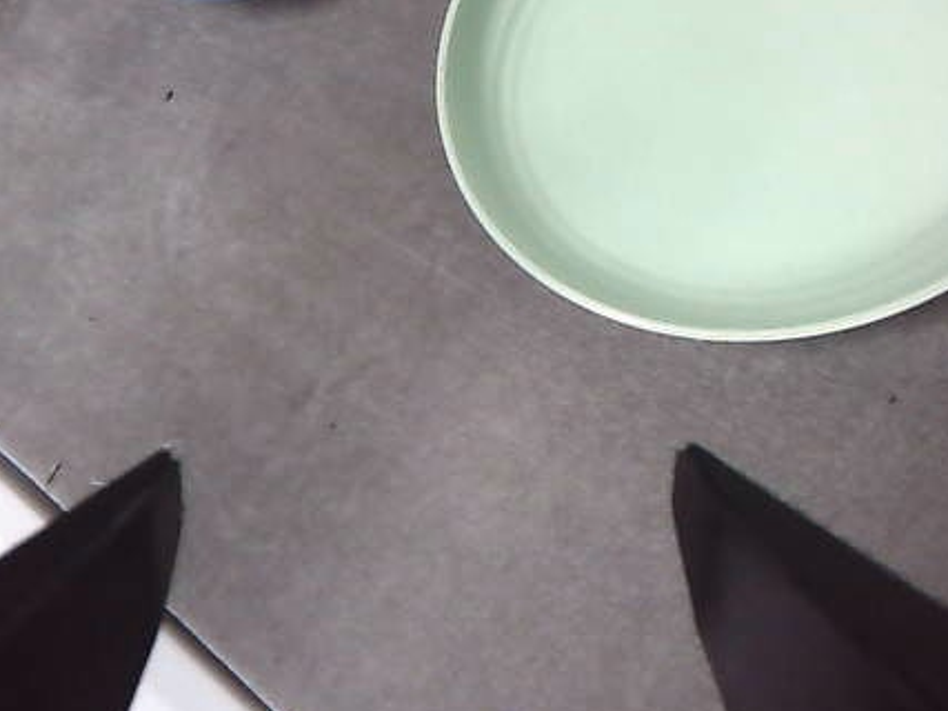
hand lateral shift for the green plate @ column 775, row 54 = Right: 11.4 cm.
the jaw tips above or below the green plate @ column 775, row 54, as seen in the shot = Below.
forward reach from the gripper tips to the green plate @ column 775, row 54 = 22.4 cm.
